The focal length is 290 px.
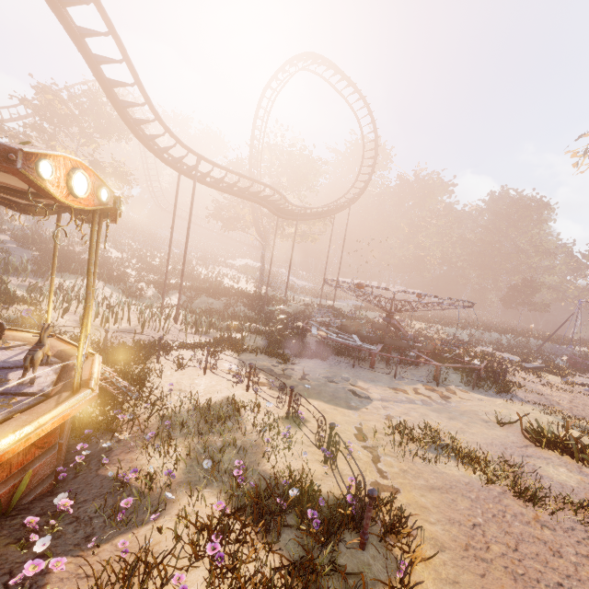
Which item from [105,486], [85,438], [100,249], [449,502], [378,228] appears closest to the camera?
[105,486]

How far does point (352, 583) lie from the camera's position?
4043 mm

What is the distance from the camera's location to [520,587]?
435 centimetres

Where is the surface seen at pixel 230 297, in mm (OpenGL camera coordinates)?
(-5769, -291, -26562)

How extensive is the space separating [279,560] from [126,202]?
36.0 metres

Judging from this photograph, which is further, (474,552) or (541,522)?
(541,522)

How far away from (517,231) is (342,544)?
75.6m

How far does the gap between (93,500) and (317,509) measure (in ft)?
12.7

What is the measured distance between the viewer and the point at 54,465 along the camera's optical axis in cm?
524

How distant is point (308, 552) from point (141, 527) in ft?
8.85

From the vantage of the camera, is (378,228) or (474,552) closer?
(474,552)

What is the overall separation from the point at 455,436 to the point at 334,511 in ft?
16.3

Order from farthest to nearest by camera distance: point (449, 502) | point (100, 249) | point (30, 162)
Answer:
point (100, 249) → point (449, 502) → point (30, 162)

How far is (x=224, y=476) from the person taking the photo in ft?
19.5

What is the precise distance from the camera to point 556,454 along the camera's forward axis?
873 cm

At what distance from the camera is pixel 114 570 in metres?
3.67

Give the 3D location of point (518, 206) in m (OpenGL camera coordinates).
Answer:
(46.25, 18.14, -60.78)

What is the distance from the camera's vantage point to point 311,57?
25359 millimetres

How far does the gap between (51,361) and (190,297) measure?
64.3ft

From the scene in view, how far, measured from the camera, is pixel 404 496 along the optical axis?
5941 mm

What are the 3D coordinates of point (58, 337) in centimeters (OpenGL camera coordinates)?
(-637, -116, -795)

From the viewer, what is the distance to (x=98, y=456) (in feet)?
20.5

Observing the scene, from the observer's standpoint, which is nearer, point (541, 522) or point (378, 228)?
point (541, 522)
